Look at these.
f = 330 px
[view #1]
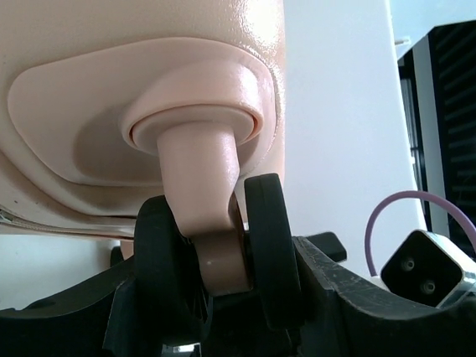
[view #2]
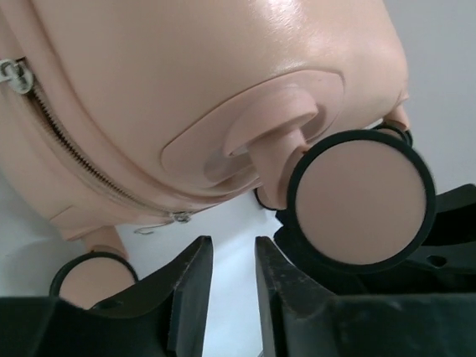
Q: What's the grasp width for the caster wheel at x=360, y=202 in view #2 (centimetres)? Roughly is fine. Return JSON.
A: {"value_cm": 5}
